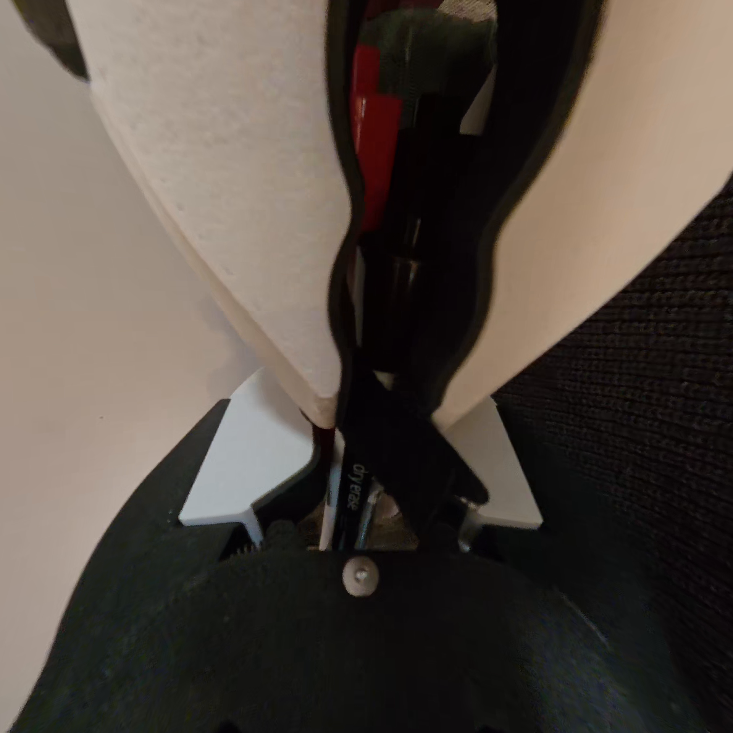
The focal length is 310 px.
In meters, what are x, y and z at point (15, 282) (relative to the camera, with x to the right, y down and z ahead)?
(-0.149, -0.035, 0.130)

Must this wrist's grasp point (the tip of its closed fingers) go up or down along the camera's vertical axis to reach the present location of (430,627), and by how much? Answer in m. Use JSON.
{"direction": "down", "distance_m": 0.047}

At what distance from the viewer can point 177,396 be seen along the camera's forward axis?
167 millimetres

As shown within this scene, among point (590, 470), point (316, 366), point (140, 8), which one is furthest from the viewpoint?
point (590, 470)

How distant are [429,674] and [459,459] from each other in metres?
0.034

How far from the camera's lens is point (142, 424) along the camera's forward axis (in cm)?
16.6

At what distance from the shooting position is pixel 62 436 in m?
0.154

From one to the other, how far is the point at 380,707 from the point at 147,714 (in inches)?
1.11

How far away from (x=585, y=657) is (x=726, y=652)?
133 mm

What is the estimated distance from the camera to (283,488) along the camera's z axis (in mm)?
68

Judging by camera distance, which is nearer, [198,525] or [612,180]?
[612,180]

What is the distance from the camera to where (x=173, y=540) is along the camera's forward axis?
0.058 meters

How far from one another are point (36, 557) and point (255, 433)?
0.196m

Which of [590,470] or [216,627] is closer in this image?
[216,627]

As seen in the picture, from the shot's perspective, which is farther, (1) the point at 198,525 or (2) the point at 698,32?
(1) the point at 198,525

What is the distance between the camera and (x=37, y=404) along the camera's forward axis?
147mm

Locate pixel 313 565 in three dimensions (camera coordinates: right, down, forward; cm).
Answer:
(-0.9, 3.3, 5.1)

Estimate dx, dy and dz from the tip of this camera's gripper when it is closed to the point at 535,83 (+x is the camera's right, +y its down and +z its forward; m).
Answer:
(0.020, -0.021, -0.112)

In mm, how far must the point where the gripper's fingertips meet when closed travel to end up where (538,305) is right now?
105

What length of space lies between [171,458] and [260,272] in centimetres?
6.0

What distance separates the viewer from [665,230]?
3.8 centimetres

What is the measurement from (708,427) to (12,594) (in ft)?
1.090

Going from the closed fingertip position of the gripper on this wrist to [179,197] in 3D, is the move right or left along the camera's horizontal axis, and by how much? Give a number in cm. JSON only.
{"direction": "left", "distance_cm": 1.9}

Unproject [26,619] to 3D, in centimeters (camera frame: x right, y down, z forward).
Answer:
(-19.7, 14.7, 17.8)

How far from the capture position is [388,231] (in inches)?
2.43

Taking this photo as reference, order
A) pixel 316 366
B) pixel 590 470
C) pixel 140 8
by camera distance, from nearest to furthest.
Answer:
pixel 140 8 → pixel 316 366 → pixel 590 470

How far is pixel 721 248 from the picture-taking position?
9.0 cm
